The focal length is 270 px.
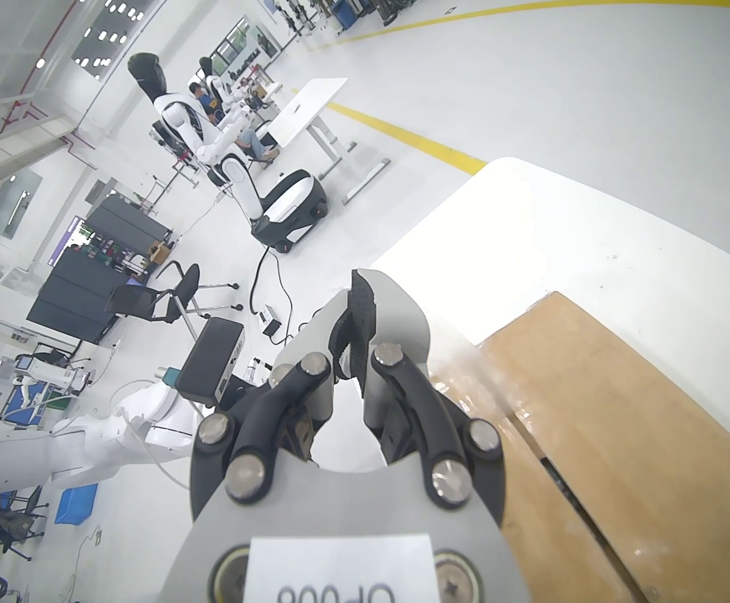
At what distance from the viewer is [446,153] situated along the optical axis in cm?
172.5

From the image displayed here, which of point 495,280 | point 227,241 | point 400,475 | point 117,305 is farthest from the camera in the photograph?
point 227,241

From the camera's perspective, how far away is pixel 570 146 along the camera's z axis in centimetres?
121.4

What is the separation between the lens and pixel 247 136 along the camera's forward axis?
11.855ft

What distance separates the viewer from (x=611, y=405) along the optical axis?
21.1 centimetres

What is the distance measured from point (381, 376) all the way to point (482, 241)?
558 mm

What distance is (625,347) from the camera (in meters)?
0.226

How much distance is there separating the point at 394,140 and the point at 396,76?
3.951ft

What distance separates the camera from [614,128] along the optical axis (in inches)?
43.90

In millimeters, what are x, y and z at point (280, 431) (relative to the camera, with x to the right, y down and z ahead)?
(-19, 36, 68)

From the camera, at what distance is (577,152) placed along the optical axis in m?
1.182

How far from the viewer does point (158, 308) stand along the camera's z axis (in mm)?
2239

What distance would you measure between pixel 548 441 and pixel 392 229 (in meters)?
1.538

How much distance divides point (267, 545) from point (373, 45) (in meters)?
5.089

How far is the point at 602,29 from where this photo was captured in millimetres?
1401

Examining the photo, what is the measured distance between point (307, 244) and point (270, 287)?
456mm

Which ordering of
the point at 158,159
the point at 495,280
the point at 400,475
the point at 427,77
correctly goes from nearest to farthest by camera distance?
the point at 400,475 → the point at 495,280 → the point at 427,77 → the point at 158,159

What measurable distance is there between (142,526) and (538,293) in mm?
2824

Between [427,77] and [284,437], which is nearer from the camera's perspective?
[284,437]

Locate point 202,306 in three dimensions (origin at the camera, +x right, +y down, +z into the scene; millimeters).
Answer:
(-1581, 183, 2779)

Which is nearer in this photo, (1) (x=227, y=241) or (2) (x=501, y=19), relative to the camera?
(2) (x=501, y=19)

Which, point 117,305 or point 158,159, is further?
point 158,159

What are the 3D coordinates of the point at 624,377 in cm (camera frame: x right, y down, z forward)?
(23.0, 7.6, 21.5)
